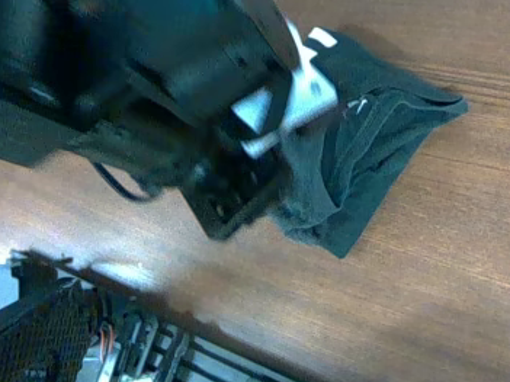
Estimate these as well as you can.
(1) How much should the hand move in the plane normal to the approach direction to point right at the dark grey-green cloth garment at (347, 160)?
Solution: 0.041 m right and 0.165 m down.
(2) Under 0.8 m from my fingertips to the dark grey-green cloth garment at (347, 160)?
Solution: Yes.
